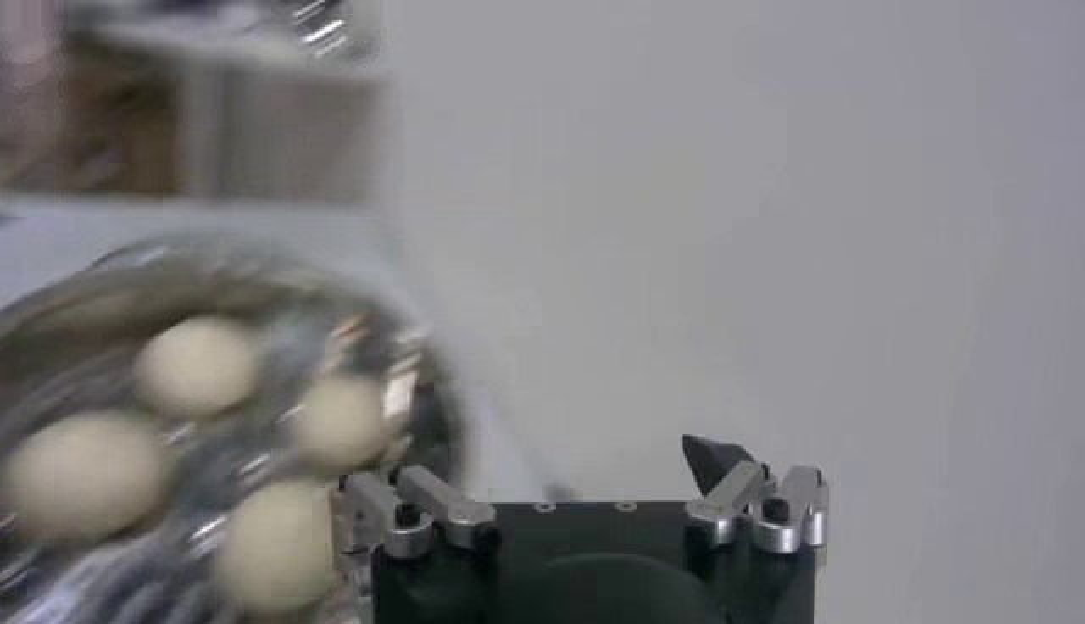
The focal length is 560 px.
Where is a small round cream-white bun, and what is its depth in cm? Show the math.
Location: (197, 365)
Edge pixels: (175, 326), (222, 409)
Span in the image = √((222 - 175)² + (409 - 326)²) = 95 px
Physical span ≈ 7.1 cm
Distance = focal length · physical span / span in the image = 560 · 7.1 / 95 = 41.9 cm
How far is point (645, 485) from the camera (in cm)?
55.6
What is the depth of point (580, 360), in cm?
61.1
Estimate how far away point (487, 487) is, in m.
0.63
